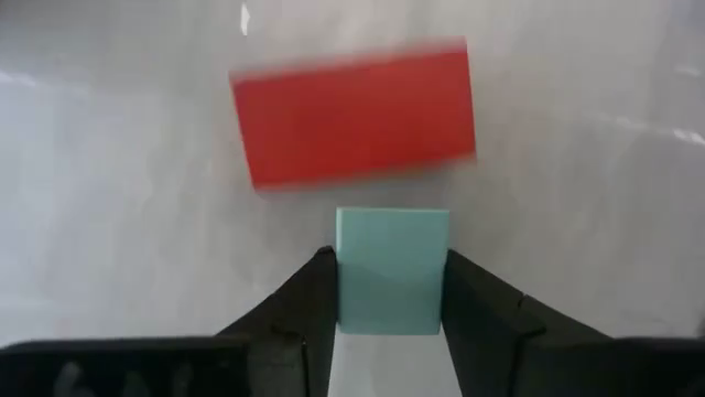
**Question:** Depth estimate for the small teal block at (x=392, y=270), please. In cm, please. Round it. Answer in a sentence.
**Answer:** The range from the camera to the small teal block at (x=392, y=270) is 10 centimetres.

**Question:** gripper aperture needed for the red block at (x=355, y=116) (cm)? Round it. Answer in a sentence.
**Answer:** Measured across, the red block at (x=355, y=116) comes to 3 centimetres.

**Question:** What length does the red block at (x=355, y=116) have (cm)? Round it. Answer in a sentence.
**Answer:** Along its longest axis, the red block at (x=355, y=116) measures 6 centimetres.

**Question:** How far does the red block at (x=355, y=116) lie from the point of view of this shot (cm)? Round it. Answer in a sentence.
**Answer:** In camera coordinates, the red block at (x=355, y=116) has a depth of 9 centimetres.

